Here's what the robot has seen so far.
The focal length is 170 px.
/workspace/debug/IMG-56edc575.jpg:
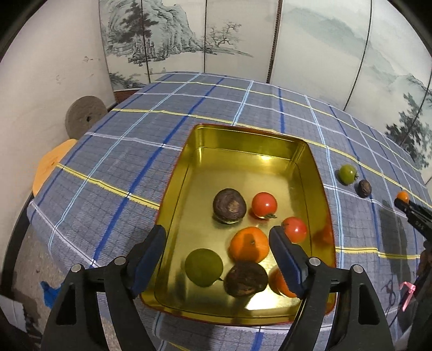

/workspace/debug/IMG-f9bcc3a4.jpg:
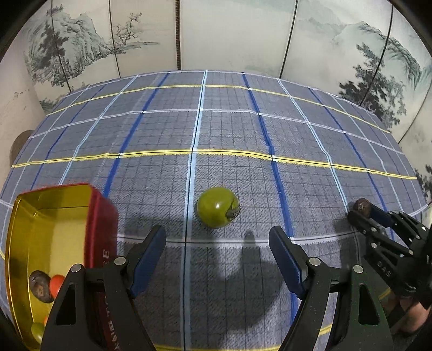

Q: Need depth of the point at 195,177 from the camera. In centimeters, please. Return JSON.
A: {"value_cm": 18.5}
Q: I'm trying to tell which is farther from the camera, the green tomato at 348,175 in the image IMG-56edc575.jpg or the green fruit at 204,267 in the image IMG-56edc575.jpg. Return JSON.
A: {"value": "green tomato"}
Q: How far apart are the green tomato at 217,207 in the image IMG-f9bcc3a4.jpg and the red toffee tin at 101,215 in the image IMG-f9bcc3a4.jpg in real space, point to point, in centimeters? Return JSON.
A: {"value_cm": 10.3}
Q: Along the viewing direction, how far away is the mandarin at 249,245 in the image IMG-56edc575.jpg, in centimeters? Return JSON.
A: {"value_cm": 14.7}
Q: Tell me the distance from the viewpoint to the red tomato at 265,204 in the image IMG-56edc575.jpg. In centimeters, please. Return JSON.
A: {"value_cm": 18.2}
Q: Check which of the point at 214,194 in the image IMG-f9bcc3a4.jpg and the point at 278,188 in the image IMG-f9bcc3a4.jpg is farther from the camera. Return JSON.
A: {"value": "point at 278,188 in the image IMG-f9bcc3a4.jpg"}
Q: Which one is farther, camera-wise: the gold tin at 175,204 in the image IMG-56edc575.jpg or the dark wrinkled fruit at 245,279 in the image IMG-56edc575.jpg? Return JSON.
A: {"value": "gold tin"}
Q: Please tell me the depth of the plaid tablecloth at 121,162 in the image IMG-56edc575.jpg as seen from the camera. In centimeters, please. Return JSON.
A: {"value_cm": 24.9}
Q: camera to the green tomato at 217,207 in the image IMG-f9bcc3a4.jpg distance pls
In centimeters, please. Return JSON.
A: {"value_cm": 13.4}
